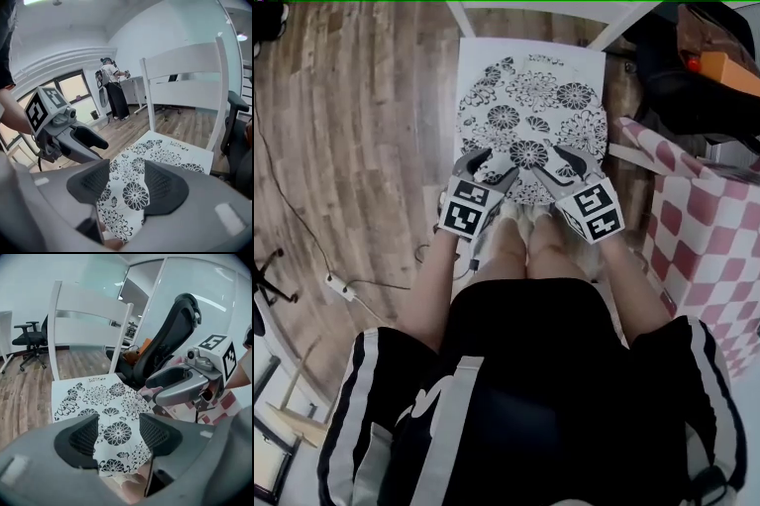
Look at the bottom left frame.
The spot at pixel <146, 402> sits 392 millimetres from the camera.
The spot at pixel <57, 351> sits 1147 millimetres from the camera.
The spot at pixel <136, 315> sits 2351 millimetres from the camera.
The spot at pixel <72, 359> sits 1154 millimetres from the camera.
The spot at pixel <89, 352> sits 1617 millimetres from the camera.
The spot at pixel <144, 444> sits 242 millimetres from the camera.
